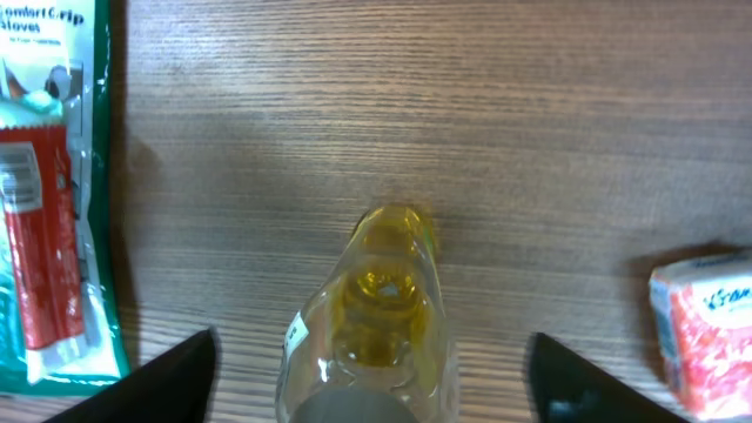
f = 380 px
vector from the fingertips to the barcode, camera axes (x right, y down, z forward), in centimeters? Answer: [-16.5, -5.5, 8.2]
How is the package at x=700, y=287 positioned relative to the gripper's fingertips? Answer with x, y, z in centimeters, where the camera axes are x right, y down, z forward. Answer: [15.1, 0.0, 7.8]
